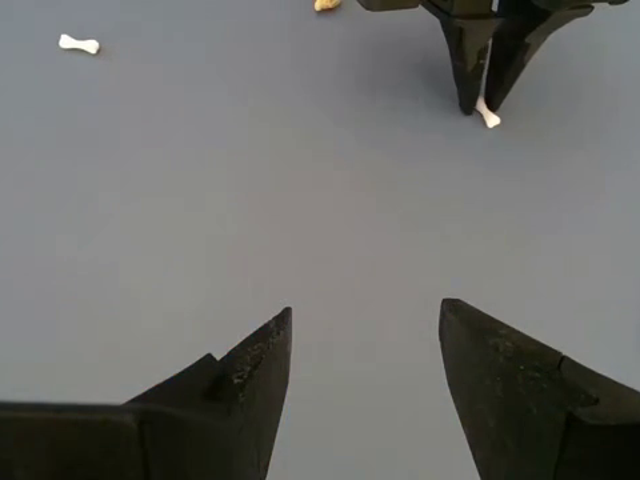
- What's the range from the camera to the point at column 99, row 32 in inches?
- That's 11.6 inches.
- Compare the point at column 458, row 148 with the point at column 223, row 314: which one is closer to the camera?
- The point at column 223, row 314 is closest.
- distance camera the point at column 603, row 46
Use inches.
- 13.3 inches or so.
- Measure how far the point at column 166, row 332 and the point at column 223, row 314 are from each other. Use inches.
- Around 1.3 inches.
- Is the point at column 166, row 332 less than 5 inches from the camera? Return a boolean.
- false
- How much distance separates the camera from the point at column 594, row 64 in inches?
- 13.0 inches.
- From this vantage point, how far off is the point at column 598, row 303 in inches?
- Somewhere near 10.4 inches.
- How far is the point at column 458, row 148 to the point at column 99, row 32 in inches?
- ~10.1 inches
